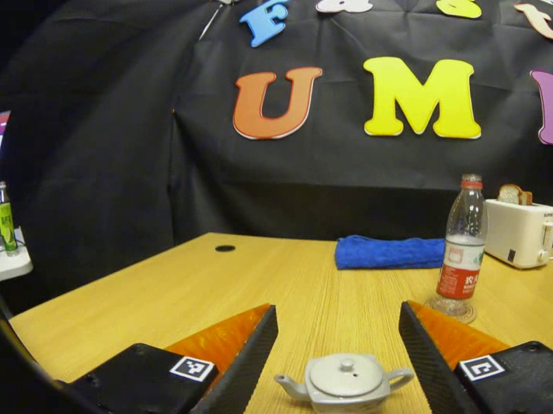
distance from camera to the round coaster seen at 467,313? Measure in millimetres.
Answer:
226 millimetres
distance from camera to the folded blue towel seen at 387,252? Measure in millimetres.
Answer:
462 millimetres
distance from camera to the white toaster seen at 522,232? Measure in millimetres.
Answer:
296 millimetres
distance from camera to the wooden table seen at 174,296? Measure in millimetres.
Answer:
341 millimetres
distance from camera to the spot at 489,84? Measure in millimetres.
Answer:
411 millimetres
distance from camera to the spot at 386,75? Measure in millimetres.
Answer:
541 millimetres
